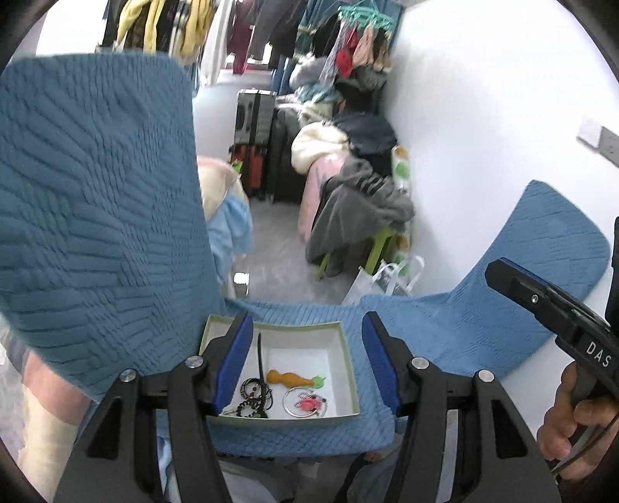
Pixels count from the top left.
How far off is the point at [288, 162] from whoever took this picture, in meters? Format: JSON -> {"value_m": 1.535}
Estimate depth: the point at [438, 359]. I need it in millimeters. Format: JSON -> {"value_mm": 500}
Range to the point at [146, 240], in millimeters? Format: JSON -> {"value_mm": 209}
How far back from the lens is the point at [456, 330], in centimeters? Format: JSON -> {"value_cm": 59.0}
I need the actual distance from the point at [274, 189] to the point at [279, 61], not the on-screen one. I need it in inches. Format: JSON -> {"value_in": 36.2}
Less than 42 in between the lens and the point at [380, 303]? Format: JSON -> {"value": true}
